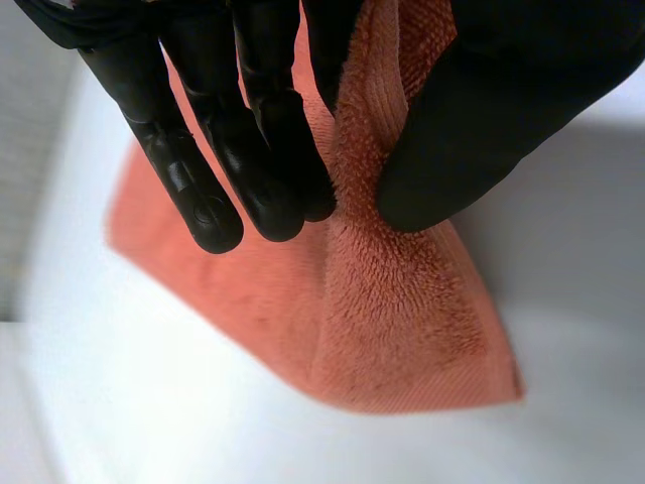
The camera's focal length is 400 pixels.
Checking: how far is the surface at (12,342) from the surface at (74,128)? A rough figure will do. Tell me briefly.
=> roughly 34cm
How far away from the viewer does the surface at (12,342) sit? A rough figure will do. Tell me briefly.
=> Somewhere near 60cm.
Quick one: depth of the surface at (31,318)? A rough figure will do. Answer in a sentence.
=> Its depth is about 60cm.
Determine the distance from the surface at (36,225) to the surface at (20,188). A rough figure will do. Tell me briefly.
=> Close to 6cm.
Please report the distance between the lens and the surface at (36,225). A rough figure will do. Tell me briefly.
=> Looks like 65cm.
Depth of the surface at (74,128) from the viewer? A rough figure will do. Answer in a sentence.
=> It's about 63cm away.
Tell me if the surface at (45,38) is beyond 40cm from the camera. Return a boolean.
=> True
